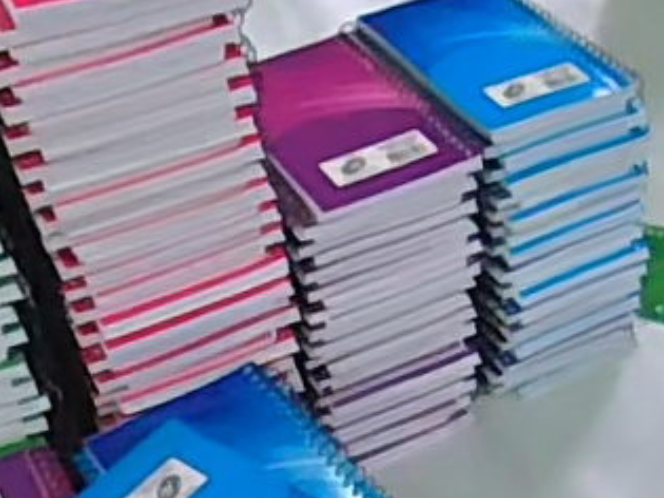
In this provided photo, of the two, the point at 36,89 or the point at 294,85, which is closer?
the point at 36,89

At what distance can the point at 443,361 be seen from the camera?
0.595 metres

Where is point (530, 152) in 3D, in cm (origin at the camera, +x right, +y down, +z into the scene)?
(9.2, -4.4, 55.1)

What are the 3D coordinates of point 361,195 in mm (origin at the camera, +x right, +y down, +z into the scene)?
(13, -23, 515)

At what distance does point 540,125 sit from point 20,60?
0.247 m

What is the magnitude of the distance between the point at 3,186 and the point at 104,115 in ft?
0.146

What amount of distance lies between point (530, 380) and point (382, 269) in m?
0.132

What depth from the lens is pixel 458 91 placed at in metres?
0.568

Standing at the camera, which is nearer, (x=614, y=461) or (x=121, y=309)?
(x=121, y=309)

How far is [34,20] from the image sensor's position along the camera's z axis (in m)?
0.407

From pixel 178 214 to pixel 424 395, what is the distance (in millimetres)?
194

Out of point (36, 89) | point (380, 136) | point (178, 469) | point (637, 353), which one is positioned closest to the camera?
point (36, 89)

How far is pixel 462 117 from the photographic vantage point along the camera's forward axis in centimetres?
54.7

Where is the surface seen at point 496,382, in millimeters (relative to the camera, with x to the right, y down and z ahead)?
(87, 71, 620)

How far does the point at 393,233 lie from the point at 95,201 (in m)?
0.143

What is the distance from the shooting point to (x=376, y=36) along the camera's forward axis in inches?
23.88

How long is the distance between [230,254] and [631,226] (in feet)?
0.761

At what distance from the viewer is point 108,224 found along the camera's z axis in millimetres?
451

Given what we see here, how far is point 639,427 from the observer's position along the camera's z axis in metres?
0.609

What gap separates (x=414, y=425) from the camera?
608mm

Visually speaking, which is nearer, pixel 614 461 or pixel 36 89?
pixel 36 89

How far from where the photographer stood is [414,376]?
59.2 cm

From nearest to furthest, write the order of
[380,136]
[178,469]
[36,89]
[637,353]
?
[36,89], [178,469], [380,136], [637,353]
